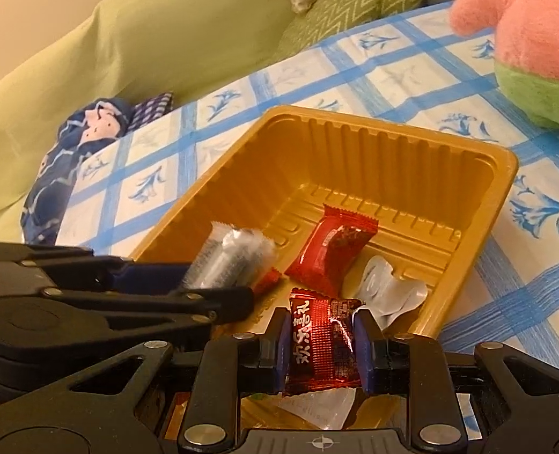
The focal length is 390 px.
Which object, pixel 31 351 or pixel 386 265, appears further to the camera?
pixel 386 265

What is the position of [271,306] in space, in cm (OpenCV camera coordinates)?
(-0.6, 5.7, 28.9)

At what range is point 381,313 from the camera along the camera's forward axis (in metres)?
0.23

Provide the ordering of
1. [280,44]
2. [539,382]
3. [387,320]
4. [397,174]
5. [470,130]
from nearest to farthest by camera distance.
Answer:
[539,382] < [387,320] < [397,174] < [470,130] < [280,44]

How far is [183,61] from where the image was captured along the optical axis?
4.002 ft

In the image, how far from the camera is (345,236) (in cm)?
26.7

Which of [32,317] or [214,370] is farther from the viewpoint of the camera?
[32,317]

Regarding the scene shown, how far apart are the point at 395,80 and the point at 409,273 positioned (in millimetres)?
251

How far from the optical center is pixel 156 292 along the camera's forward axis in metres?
0.22

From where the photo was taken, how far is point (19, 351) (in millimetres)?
95

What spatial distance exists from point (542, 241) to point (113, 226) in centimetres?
42.4

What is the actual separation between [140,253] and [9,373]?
0.621ft

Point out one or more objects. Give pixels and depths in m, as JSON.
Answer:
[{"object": "crinkly red foil candy packet", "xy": [323, 335], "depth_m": 0.133}]

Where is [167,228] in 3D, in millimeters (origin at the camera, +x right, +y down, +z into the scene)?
(-84, 1, 291)

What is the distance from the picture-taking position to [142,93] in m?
1.27

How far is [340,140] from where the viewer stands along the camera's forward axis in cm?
30.5

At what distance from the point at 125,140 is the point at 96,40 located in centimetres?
84.9

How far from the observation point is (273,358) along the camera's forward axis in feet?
0.32
